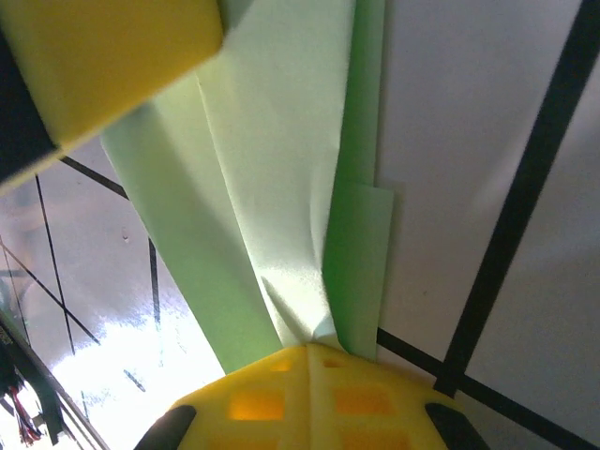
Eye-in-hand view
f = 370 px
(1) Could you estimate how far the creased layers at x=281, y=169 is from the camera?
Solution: ~8.2 centimetres
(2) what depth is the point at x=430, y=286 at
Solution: ~6.8 centimetres
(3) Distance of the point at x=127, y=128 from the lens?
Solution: ~11.4 centimetres
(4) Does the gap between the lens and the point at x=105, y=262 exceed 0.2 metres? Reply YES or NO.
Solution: NO
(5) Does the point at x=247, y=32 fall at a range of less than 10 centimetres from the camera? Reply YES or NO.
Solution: YES
